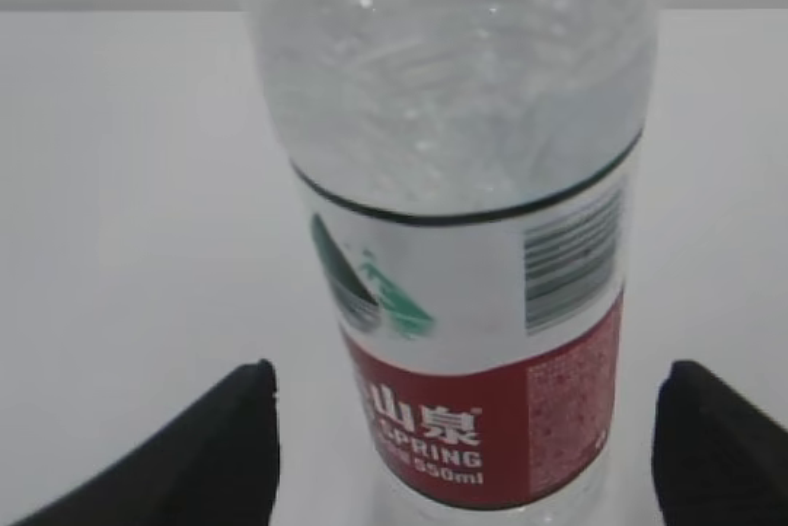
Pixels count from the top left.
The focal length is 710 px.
Along the gripper's own axes, the bottle located at <474, 203> is offset from the fingertips by 0.2cm to the right, 3.5cm up and 0.2cm back.
